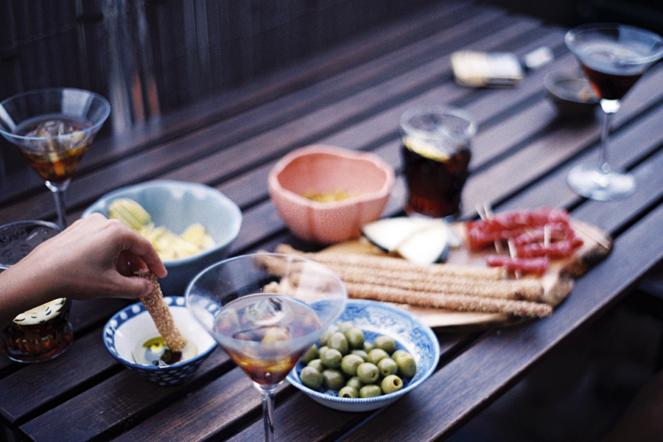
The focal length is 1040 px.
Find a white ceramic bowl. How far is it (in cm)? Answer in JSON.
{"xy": [178, 218], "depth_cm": 97.3}
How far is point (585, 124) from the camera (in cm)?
120.7
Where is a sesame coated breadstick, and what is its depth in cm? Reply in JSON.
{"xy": [418, 294], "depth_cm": 89.3}
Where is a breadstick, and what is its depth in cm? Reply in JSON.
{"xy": [432, 279], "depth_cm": 91.4}
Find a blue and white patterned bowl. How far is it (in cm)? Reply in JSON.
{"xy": [373, 328], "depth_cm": 86.1}
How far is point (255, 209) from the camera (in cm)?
103.6
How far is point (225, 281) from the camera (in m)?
0.778
